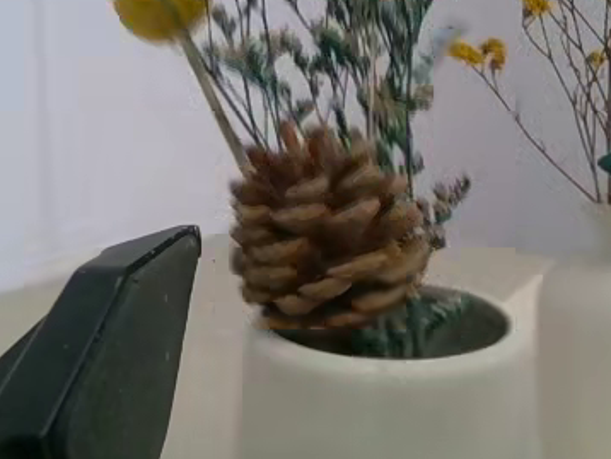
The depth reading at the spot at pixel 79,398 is 6.6 cm.
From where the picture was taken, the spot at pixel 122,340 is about 7.5 cm away.
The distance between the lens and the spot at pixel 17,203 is 64.0 cm.
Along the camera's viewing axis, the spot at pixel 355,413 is 11.4 cm out.
